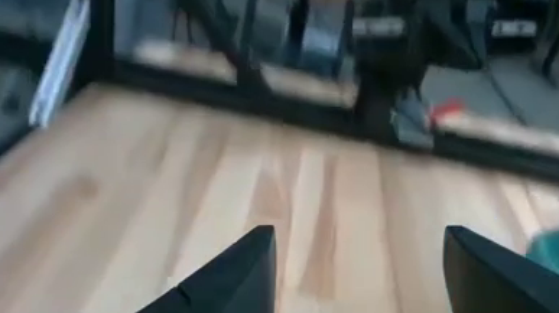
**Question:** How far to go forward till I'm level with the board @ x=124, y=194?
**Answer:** approximately 297 millimetres

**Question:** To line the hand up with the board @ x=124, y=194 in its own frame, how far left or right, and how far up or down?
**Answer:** 196 millimetres left, 122 millimetres down

